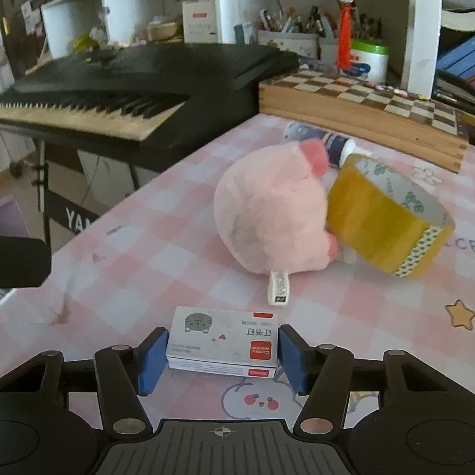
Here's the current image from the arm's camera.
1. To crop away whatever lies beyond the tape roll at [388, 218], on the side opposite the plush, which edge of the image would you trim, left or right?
right
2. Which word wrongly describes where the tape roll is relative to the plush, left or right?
left
